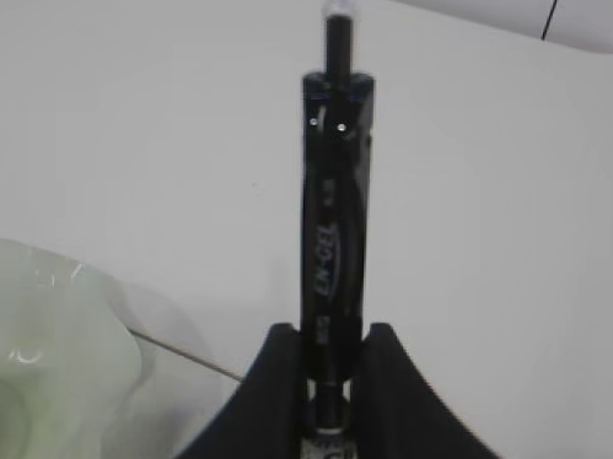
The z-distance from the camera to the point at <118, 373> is 0.342 metres.
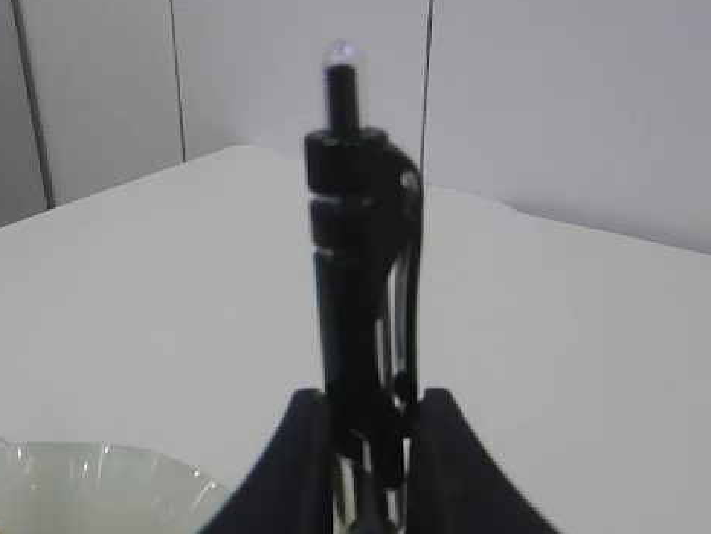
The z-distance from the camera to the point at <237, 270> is 0.715 metres.
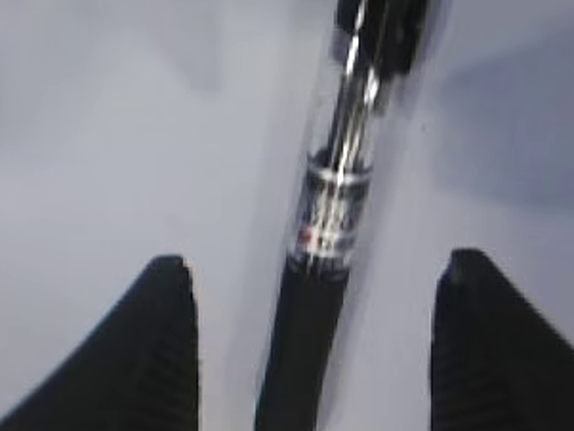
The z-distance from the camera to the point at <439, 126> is 0.161 metres.
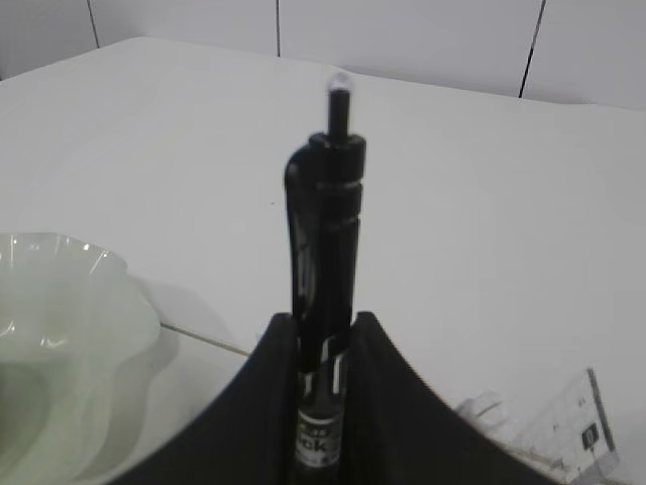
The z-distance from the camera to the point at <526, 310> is 0.350 metres.
